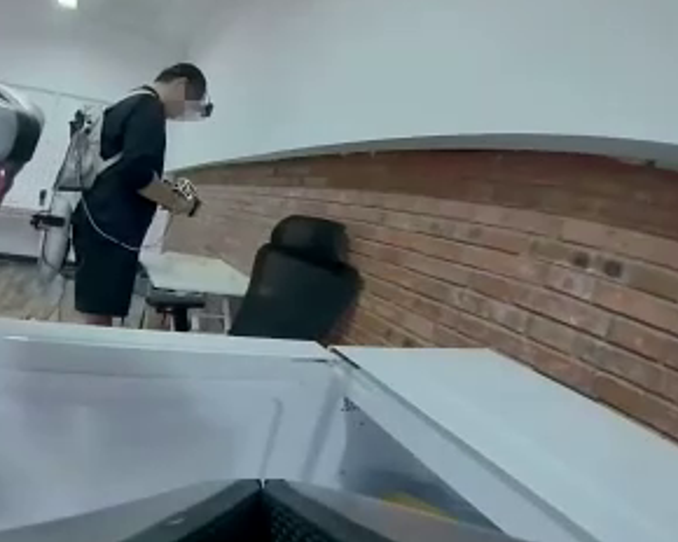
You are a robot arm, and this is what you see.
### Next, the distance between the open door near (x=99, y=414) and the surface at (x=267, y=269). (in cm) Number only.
129.1

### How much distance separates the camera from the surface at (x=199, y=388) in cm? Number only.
23.0

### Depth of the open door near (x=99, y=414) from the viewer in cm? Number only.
19.3

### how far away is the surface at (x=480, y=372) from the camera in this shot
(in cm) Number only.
34.9

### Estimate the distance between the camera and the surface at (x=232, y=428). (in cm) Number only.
25.5

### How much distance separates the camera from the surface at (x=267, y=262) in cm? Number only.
149.1

